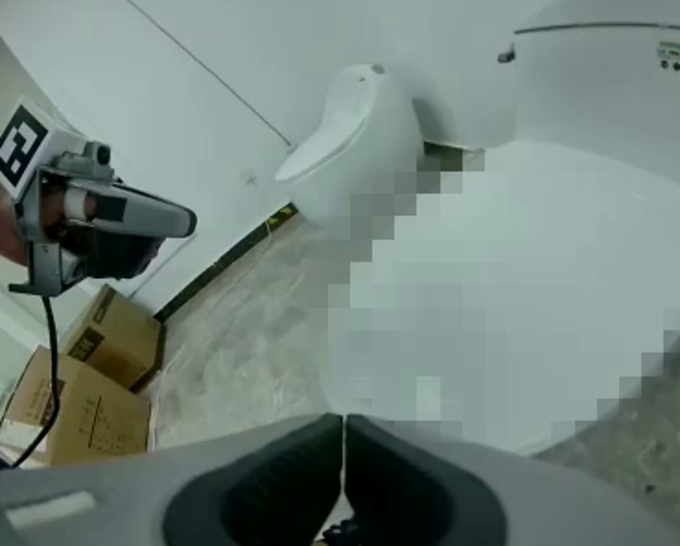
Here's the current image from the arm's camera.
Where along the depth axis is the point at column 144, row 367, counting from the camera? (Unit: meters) 1.470 meters
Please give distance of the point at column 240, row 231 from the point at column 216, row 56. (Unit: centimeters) 114.1 centimeters
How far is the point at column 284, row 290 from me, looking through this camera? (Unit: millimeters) 1354 millimeters
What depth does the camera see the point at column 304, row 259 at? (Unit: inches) 57.0 inches
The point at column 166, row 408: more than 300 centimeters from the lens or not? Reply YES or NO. NO
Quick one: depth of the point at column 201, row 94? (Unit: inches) 55.6 inches
